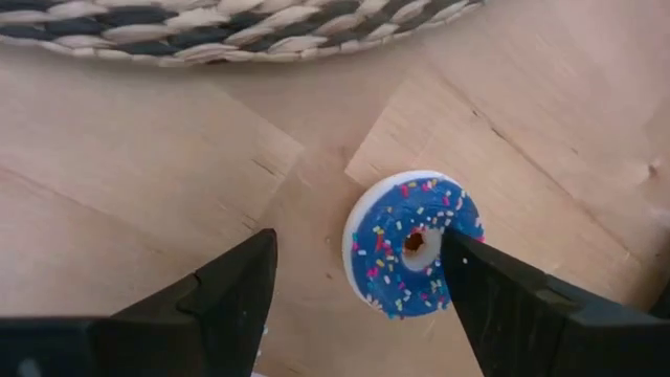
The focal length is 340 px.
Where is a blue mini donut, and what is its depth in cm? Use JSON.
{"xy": [417, 202], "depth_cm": 10.5}
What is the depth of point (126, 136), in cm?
9.2
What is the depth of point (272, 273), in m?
0.096
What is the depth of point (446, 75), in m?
0.117
